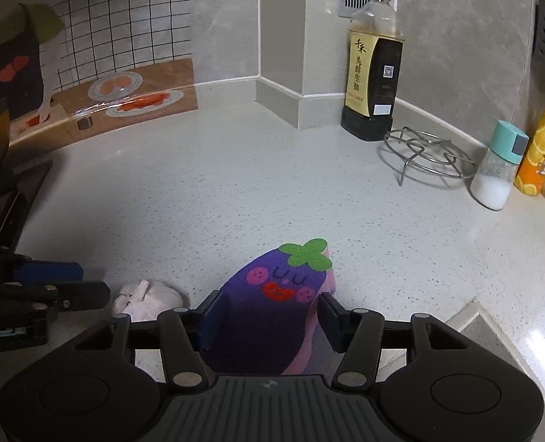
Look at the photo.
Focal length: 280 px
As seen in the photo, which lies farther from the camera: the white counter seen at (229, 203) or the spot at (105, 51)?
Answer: spot at (105, 51)
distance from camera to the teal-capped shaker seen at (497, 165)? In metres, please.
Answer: 0.271
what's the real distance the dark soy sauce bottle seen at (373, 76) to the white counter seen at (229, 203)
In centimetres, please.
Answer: 29.6
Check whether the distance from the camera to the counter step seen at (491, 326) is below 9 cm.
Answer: No
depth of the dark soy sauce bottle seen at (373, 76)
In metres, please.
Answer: 0.366
